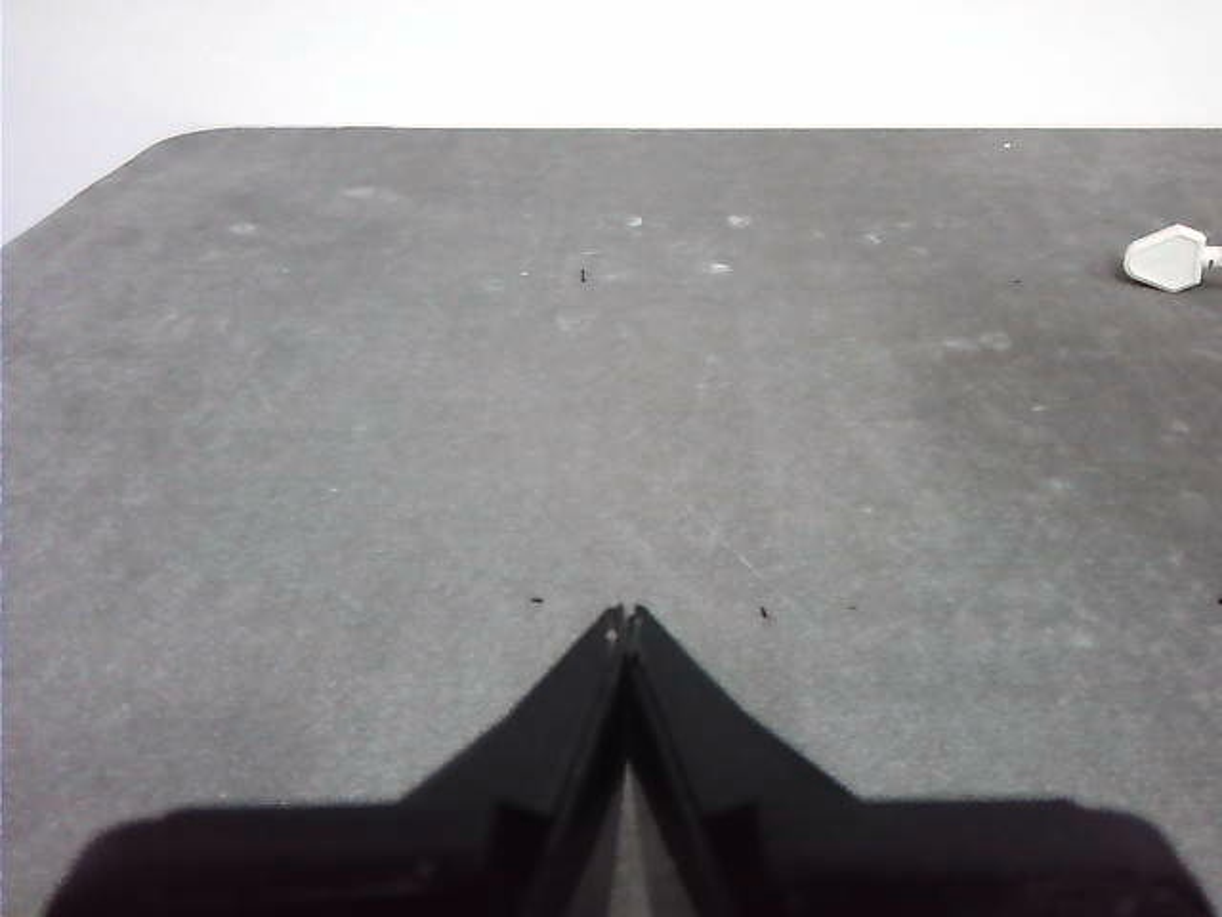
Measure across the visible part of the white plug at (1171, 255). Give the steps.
Physical size: about 3.3 cm
Endpoints: (1161, 230), (1185, 288)
Size in the image = sqrt((1185 - 1161)^2 + (288 - 230)^2) = 63 px
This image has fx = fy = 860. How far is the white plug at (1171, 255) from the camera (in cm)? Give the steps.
Distance = focal length * physical size / size in the image = 860 * 3.3 / 63 = 45.0 cm
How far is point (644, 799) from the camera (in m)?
0.108
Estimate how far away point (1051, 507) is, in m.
0.311
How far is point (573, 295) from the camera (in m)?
0.451
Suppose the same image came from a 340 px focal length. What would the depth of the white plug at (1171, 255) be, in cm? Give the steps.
Distance = focal length * physical size / size in the image = 340 * 3.3 / 63 = 17.8 cm
